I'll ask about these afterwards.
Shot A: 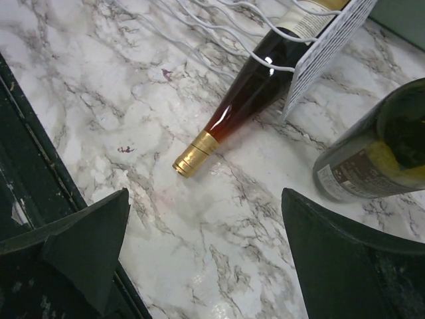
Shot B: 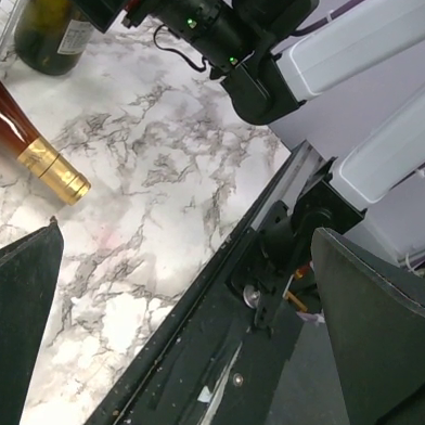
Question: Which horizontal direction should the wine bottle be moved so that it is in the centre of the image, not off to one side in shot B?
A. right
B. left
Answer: A

